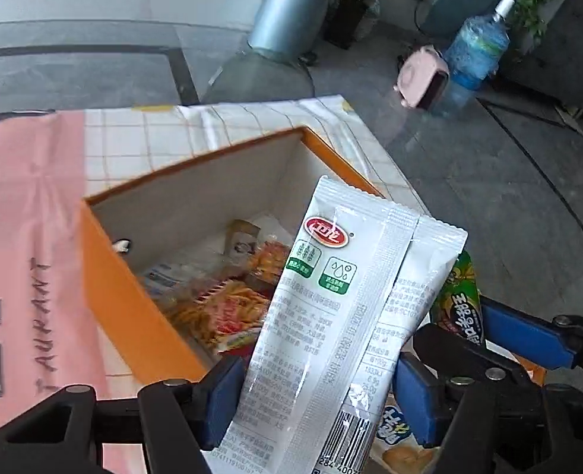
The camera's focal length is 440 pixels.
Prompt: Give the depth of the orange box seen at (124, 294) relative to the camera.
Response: Around 23.9 cm.

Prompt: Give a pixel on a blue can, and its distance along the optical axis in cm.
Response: Not in this picture.

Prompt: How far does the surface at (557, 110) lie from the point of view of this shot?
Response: Around 280.5 cm.

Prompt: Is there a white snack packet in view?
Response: Yes.

